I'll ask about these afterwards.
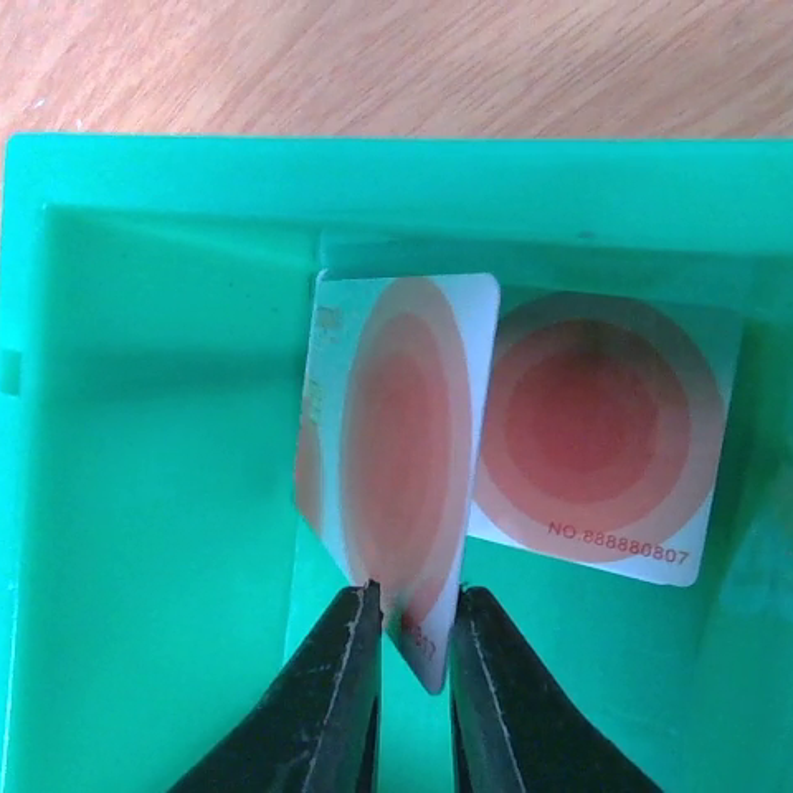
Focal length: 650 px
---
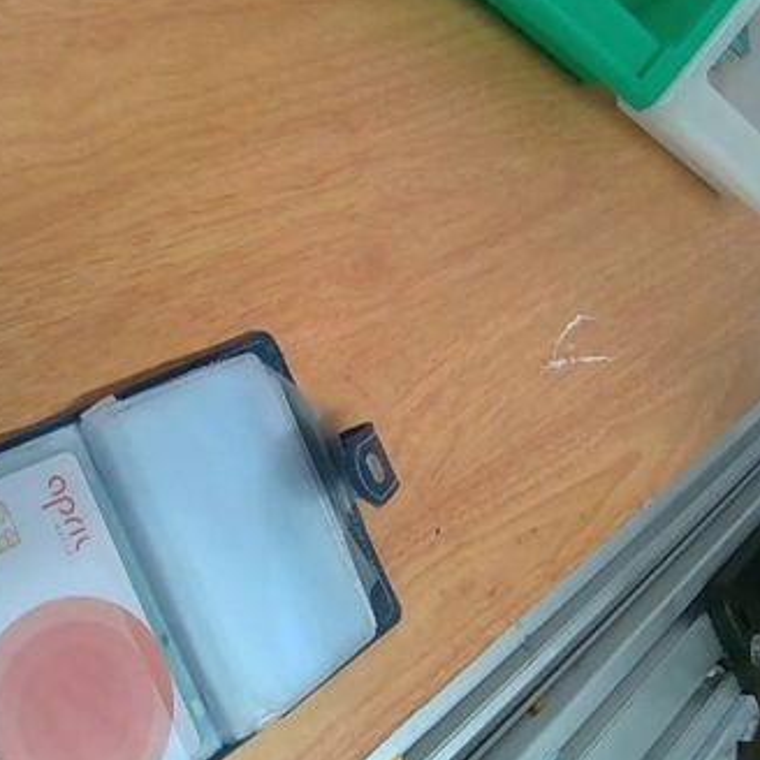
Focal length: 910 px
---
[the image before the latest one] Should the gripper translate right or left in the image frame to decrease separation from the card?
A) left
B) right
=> B
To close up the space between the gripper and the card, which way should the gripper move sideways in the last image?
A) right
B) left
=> B
